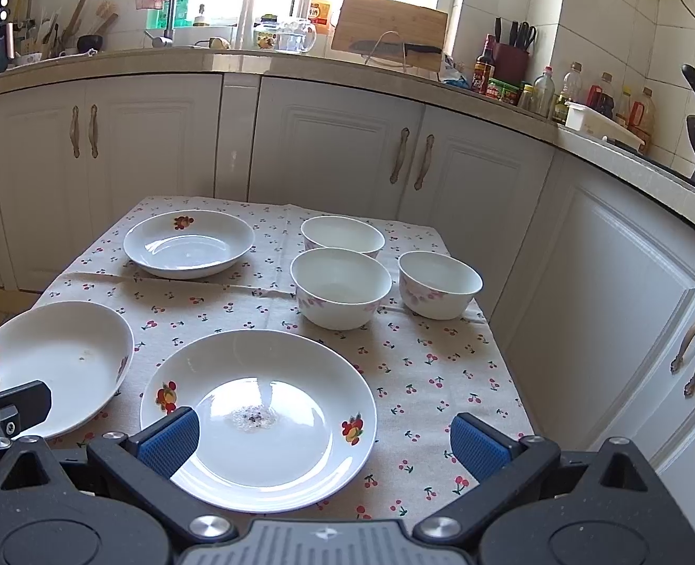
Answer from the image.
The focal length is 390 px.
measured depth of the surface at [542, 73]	101.3 cm.
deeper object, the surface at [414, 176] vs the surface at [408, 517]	The surface at [414, 176].
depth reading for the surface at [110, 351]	31.0 cm.
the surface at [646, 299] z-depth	55.9 cm.
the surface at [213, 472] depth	24.0 cm.
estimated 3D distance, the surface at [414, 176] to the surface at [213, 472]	82.6 cm.
